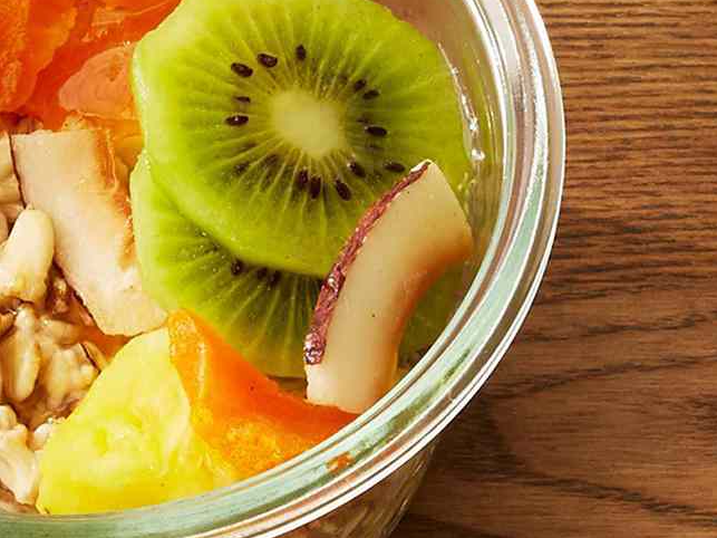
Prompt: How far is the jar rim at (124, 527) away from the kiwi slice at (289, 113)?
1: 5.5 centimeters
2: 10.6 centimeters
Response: 1: 5.5 centimeters

